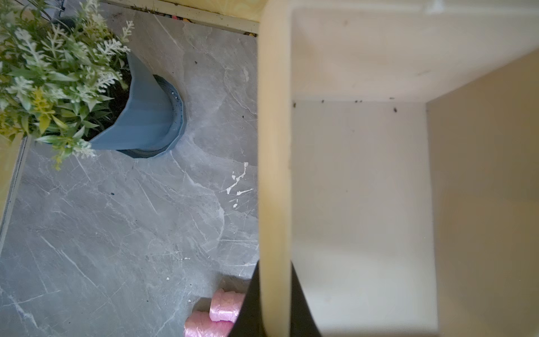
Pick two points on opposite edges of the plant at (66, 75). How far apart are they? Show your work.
Actual size ≈ 13.1 cm
Opposite edges: (66, 20), (66, 157)
Apparent size = 157 − 20 = 137 px
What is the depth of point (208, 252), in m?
0.319
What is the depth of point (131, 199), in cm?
32.0
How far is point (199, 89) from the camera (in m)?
0.333
